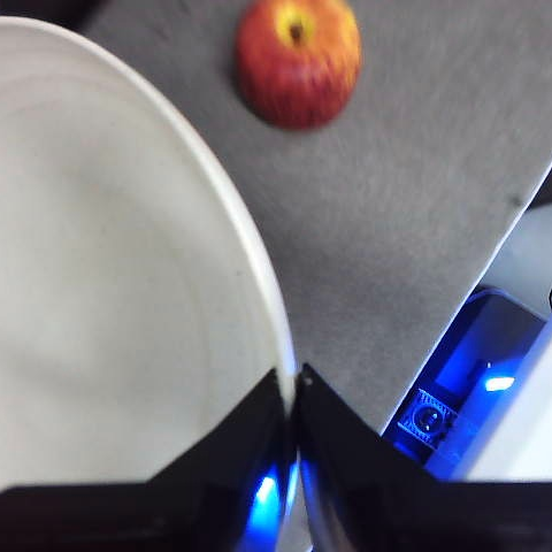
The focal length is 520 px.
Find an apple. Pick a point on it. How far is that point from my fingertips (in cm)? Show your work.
Where the fingertips would meet: pixel (291, 382), depth ≈ 13.3 cm
Apple: pixel (299, 51), depth ≈ 29.9 cm
Ahead = object depth - fingertip depth = 29.9 - 13.3 = 16.6 cm
Right of the fingertips ≈ 0.5 cm
Down from the fingertips ≈ -15.6 cm
Straight-line distance = √(ahead² + right² + down²) = √(16.6² + 0.5² + (-15.6)²) = 22.8 cm
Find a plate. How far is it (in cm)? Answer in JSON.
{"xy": [102, 313], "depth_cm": 17.8}
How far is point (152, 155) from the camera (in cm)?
14.6
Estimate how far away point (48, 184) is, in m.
0.173
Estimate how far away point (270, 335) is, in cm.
11.6
